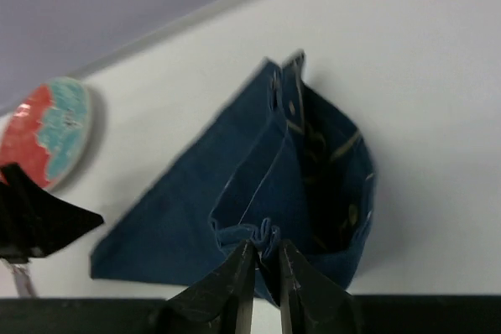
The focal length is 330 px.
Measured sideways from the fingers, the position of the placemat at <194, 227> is 8.6 cm to the left.
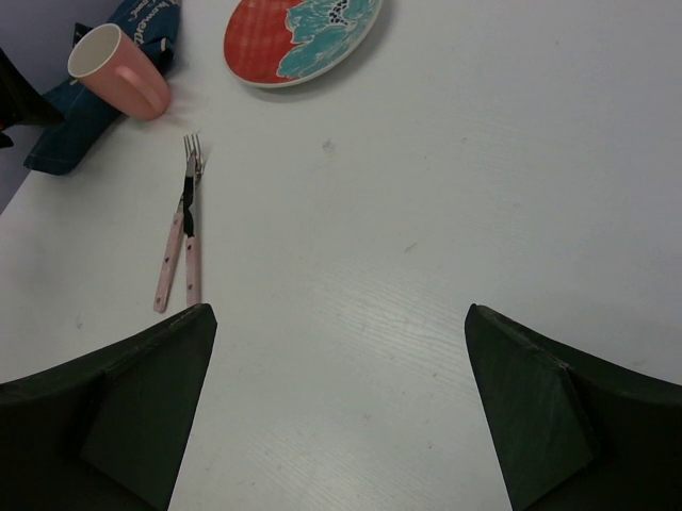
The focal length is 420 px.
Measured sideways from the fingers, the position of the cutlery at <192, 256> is 15.8 cm to the left.
